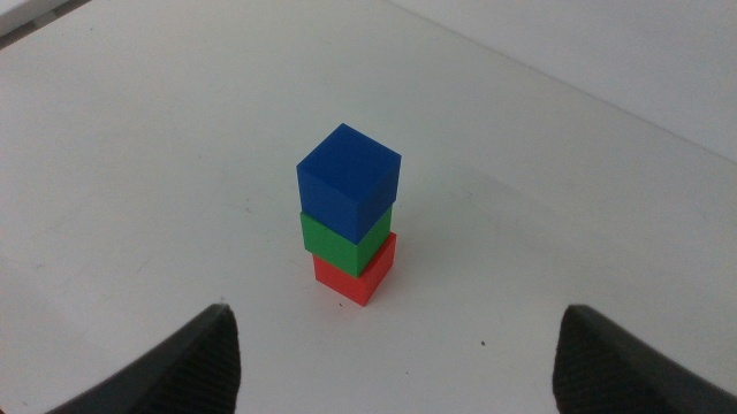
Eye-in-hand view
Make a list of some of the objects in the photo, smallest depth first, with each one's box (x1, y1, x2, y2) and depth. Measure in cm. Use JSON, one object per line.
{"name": "blue cube", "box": [297, 124, 401, 244], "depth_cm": 33.2}
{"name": "green cube", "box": [301, 207, 392, 277], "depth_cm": 38.0}
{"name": "red cube", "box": [313, 232, 396, 306], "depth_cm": 42.6}

